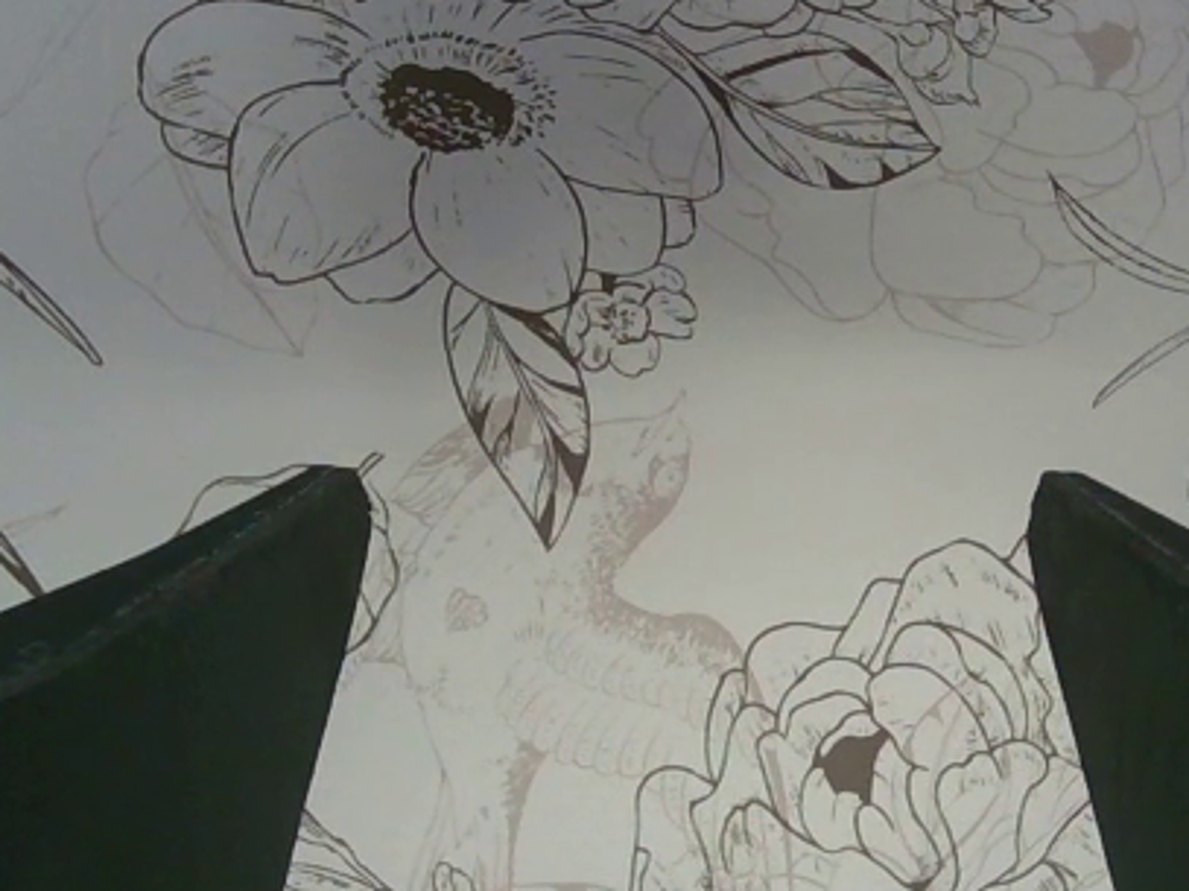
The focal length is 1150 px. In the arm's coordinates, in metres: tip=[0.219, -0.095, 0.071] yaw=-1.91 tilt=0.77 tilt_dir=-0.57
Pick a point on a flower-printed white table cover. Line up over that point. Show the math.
Flower-printed white table cover: pixel (702, 115)
Where the gripper would land: (596, 403)
Error right in the picture ≈ 0.020 m
Error up in the picture ≈ 0.054 m
Picture right, in the arm's axes = (cos(yaw), sin(yaw)) = (cos(-1.91), sin(-1.91)) = (-0.333, -0.943)
Picture up, in the arm's axes = (-sin(yaw), cos(yaw)) = (0.943, -0.333)
Move = error right × picture right + error up × picture up = 0.020 × (-0.333, -0.943) + 0.054 × (0.943, -0.333) = (0.044, -0.037) m
New position = tip + move = (0.219, -0.095) + (0.044, -0.037) = (0.263, -0.132) m
Length of the move = √(0.044² + (-0.037)²) = 0.057 m
Lined up already (within 0.02 m)? 0.057 ≥ 0.02, so no
